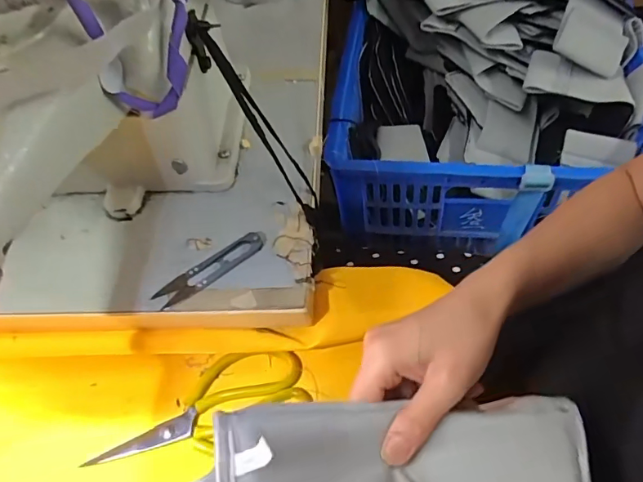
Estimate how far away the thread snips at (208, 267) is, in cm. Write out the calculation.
Opposite edges: (153, 299), (262, 232)
Actual size ≈ 11.3 cm
Apparent size = √((262 − 153)² + (299 − 232)²) = 128 px
Focal length ≈ 460 px
Depth = focal length × actual size ÷ apparent size = 460 × 11.3 ÷ 128 = 40.6 cm
